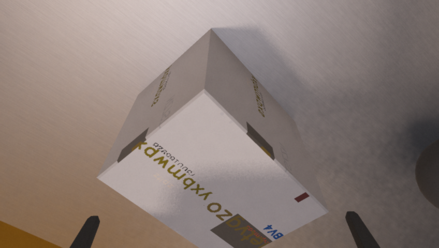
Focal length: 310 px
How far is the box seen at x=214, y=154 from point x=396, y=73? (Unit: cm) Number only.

12.8

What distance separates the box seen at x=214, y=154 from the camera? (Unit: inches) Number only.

4.6

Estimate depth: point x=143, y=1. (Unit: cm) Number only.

15.8

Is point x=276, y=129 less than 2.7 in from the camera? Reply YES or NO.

NO

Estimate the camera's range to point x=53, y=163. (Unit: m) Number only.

0.216

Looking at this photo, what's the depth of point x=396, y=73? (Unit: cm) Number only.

17.8

